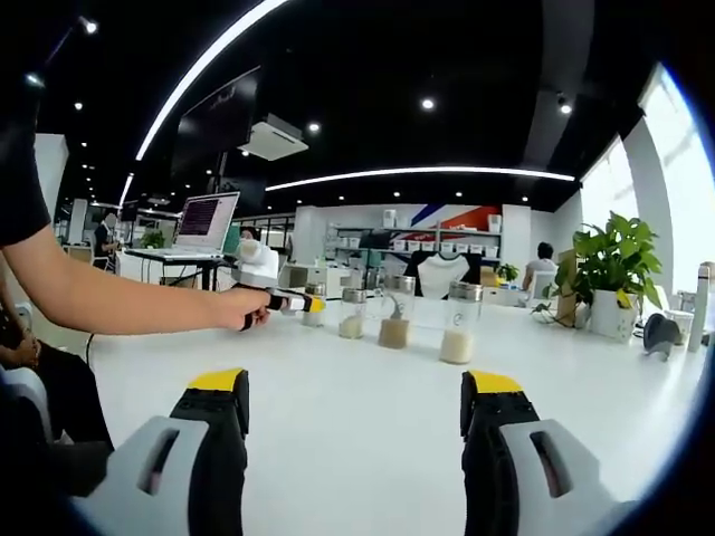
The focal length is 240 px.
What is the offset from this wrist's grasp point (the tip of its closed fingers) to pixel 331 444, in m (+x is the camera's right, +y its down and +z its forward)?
(-0.029, 0.077, 0.011)

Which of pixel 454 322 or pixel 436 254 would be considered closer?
pixel 454 322

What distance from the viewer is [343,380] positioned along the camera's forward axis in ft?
0.832

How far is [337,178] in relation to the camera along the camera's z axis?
4.286 m

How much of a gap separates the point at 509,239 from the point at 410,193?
2.545m

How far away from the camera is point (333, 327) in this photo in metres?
0.476

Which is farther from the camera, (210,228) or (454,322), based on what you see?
(210,228)

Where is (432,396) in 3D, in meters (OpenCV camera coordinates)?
(0.084, 0.141, 0.219)

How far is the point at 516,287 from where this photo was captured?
232.7 centimetres

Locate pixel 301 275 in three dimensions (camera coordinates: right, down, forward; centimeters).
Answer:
(-93.7, 13.0, 400.1)

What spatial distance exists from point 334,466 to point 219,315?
0.261 metres

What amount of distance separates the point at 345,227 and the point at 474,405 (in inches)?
223.27

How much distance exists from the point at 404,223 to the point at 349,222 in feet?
4.430

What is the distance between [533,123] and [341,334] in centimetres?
346.4

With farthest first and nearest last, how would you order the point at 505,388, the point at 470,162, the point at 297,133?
the point at 470,162
the point at 297,133
the point at 505,388

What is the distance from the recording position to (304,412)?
17.8cm

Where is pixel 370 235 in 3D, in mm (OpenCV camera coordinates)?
(259, -572, 4097)

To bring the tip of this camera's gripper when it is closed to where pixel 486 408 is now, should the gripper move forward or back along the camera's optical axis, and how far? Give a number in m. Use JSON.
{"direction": "back", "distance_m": 0.060}

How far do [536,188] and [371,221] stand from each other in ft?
13.015

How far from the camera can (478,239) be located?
14.948 feet

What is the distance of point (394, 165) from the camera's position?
13.944 ft

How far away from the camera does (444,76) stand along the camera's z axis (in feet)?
5.837

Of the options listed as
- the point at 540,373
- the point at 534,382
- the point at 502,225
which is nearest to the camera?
the point at 534,382

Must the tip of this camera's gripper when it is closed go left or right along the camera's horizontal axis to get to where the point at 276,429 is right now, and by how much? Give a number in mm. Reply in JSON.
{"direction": "left", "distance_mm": 74}

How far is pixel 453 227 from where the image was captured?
492.7 cm

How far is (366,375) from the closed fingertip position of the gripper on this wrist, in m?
0.161

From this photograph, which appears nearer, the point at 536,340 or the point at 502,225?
the point at 536,340
